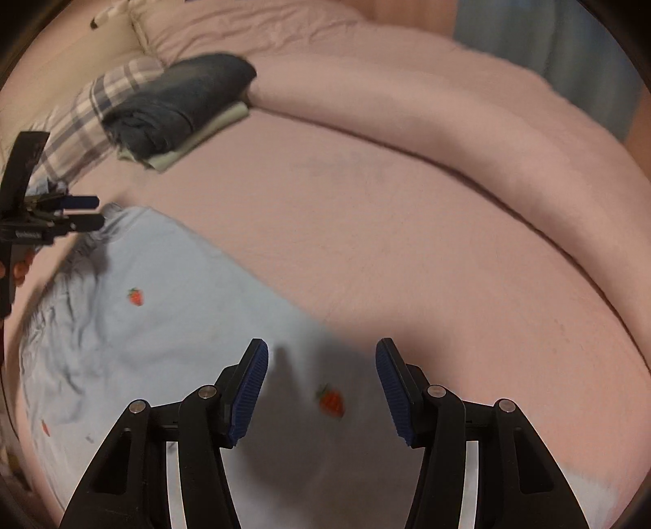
Prompt: Can you tell how far the spot at 216,200 is from the camera, in millimeters? No need to be exact.
Response: The spot at 216,200 sits about 207 millimeters away.

Prompt: What's the z-distance of the spot at 150,204 from the camera, in millimeters? No need to be exact.
Response: Approximately 214 millimeters.

Prompt: In this picture, how far from the camera is the spot at 471,269, in millimeters? No need to be exact.
Response: Estimated at 161 millimeters.

